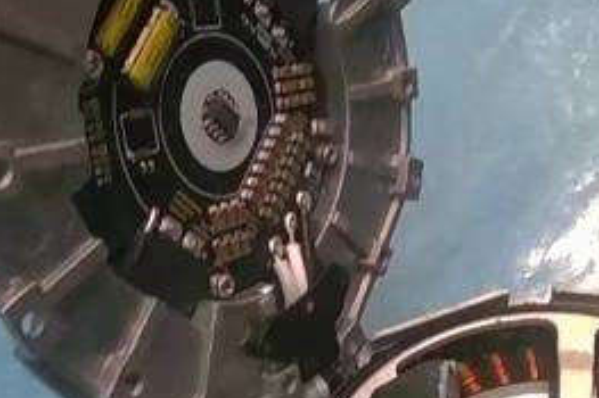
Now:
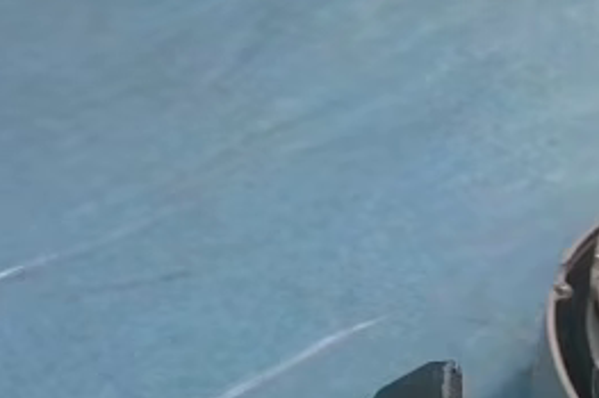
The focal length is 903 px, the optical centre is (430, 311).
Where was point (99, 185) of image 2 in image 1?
out of view
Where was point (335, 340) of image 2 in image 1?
out of view
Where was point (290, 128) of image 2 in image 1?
out of view
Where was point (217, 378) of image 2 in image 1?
out of view
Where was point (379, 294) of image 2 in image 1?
out of view
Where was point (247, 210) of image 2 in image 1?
out of view
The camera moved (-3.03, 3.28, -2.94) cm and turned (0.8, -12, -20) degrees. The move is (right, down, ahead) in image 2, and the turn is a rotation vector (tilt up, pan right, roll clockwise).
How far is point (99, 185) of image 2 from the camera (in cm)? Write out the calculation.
Same point in image 1: out of view, so can't triangulate
Estimated depth ≈ 22.3 cm
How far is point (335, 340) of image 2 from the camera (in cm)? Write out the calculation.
Same point in image 1: out of view, so can't triangulate
Estimated depth ≈ 19.3 cm
